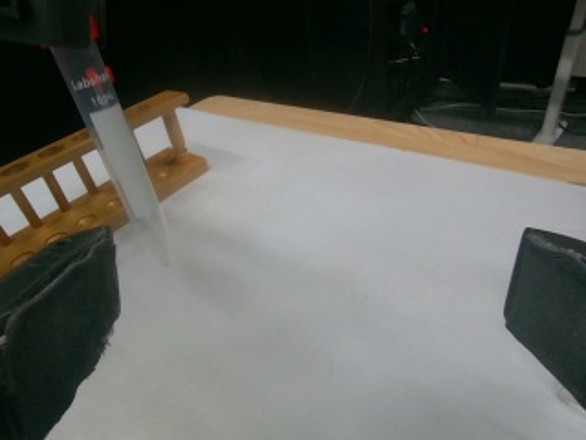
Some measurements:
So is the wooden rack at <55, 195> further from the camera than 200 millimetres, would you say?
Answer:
yep
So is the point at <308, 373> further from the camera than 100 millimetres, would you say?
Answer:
yep
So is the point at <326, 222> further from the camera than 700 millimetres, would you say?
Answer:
nope
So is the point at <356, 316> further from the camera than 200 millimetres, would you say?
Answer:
yep
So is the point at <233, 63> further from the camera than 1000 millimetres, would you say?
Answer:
yep
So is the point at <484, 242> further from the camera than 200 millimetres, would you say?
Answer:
yep
